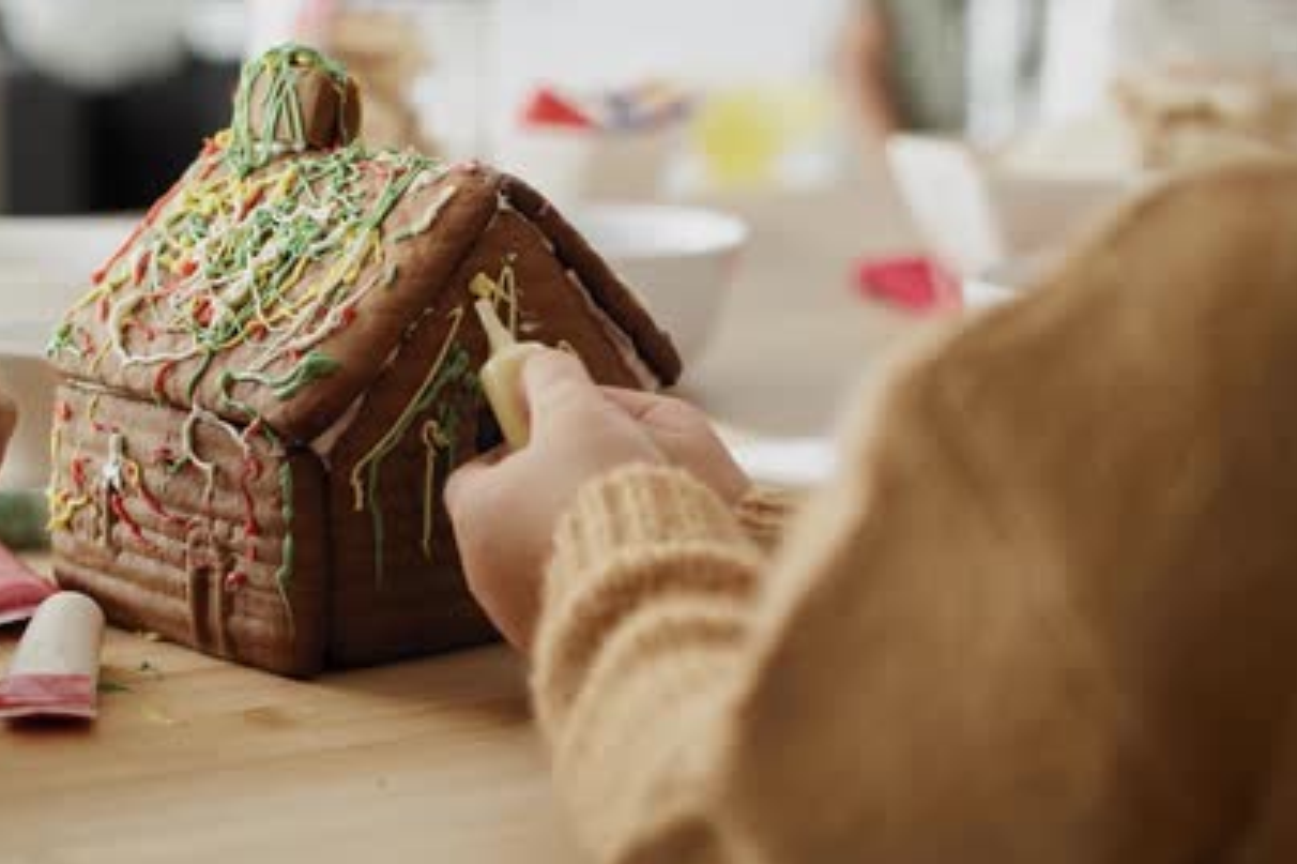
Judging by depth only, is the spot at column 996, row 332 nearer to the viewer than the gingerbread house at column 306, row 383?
yes

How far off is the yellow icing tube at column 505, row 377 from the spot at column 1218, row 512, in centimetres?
34.3

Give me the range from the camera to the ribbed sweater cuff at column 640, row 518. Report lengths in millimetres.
1106

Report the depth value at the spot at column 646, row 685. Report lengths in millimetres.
1052

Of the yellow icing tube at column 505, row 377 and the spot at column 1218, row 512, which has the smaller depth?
spot at column 1218, row 512

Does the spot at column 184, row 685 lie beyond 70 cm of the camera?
yes

